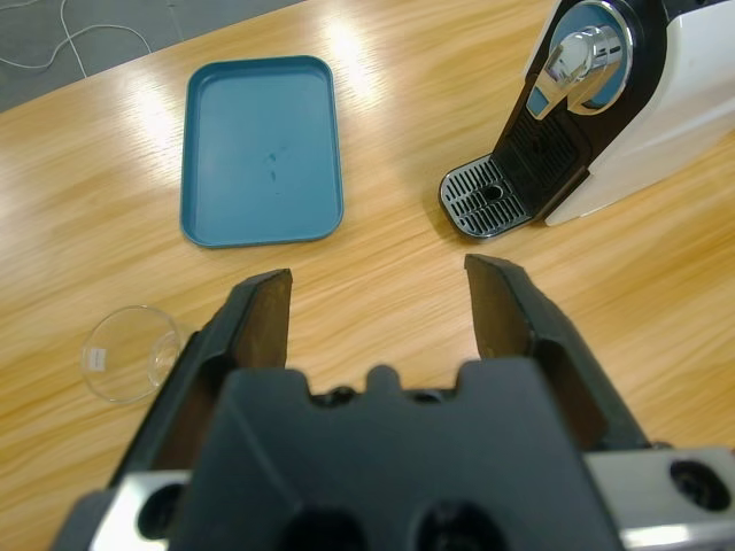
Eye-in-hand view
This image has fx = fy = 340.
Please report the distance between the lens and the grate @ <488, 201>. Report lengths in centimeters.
about 34.4 cm
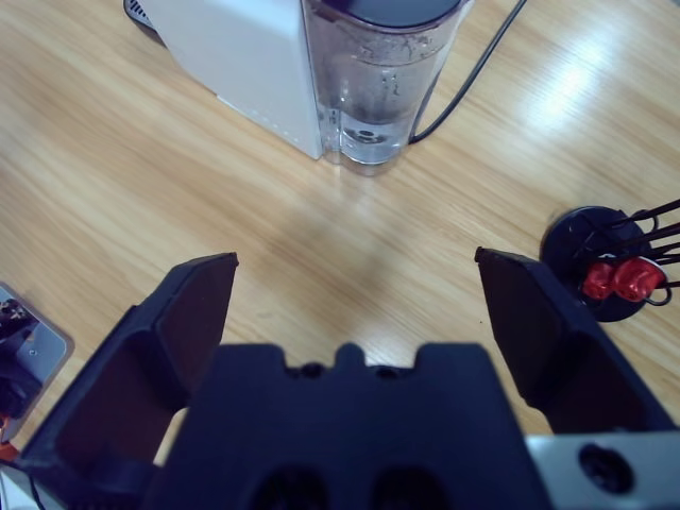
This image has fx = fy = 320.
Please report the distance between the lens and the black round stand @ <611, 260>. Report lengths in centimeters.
about 25.9 cm
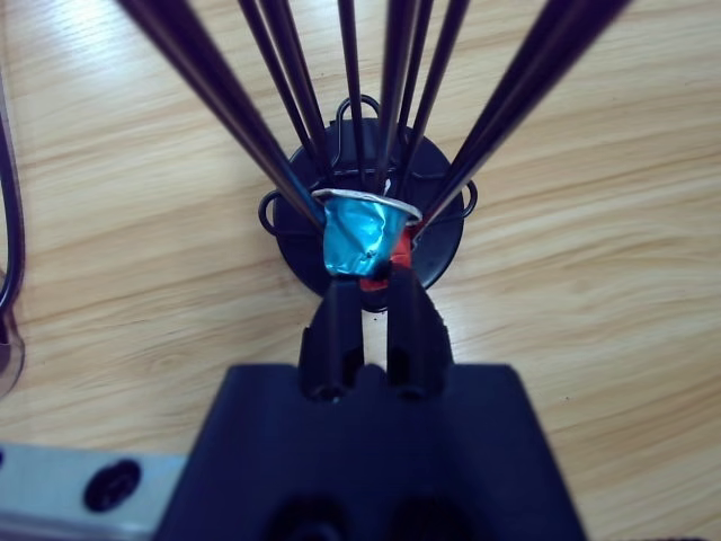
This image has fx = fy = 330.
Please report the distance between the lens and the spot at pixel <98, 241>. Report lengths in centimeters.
about 19.6 cm
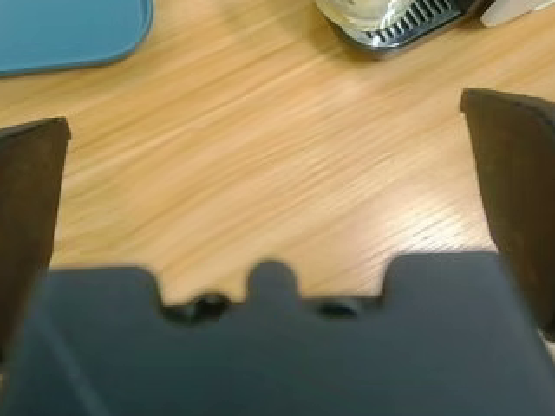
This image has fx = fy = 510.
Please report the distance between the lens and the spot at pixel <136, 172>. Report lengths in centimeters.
about 29.6 cm
